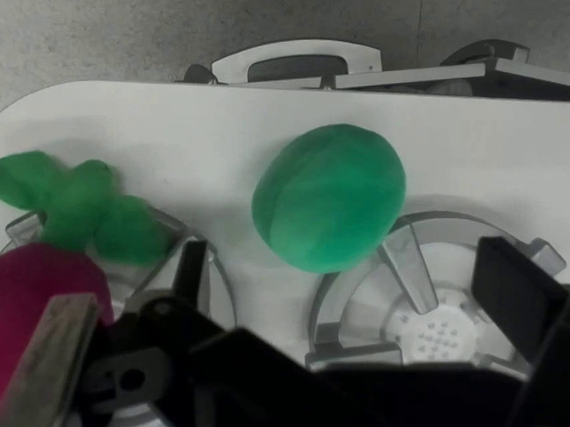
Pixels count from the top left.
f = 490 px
the camera and pixel (520, 209) less than 60 centimeters apart?
Yes
the camera and pixel (177, 179) less than 10 centimeters apart?
No
the camera and pixel (500, 55) less than 70 centimeters apart?
Yes
